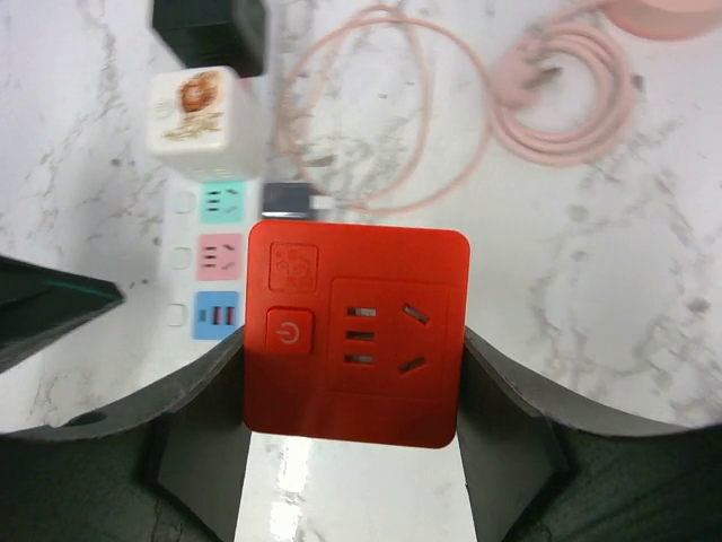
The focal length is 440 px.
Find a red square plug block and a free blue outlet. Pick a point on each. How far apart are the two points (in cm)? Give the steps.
Red square plug block: pixel (357, 307), depth ≈ 11.3 cm
Free blue outlet: pixel (223, 198), depth ≈ 32.2 cm
Offset in the image plane ≈ 11.7 cm
Depth offset = 32.2 - 11.3 = 20.9 cm
Straight-line distance = √(offset in the image plane² + depth offset²) = √(11.7² + 20.9²) = 24.0 cm
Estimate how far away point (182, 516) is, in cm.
8.0
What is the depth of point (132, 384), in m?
0.346
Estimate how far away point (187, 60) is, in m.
0.308
